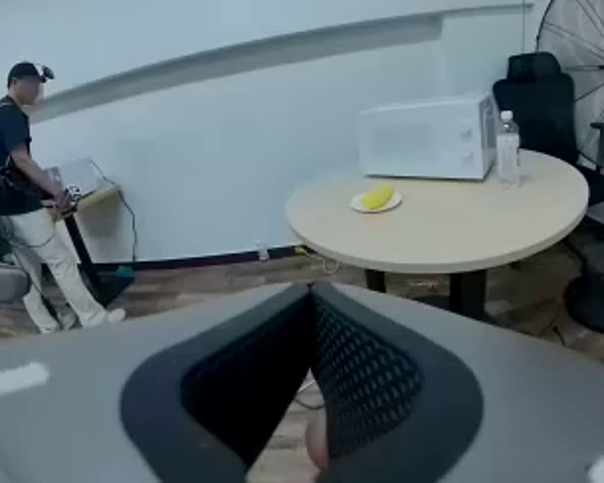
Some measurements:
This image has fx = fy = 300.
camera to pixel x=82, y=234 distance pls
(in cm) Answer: about 229.7 centimeters
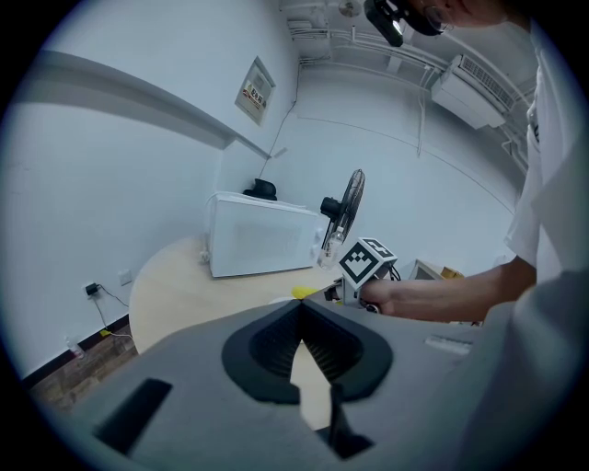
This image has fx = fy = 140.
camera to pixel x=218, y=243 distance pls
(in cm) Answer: about 37.1 centimeters
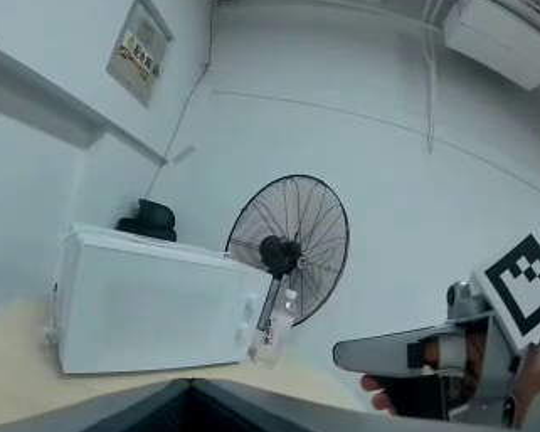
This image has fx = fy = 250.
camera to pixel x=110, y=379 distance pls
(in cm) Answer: about 34.3 centimeters
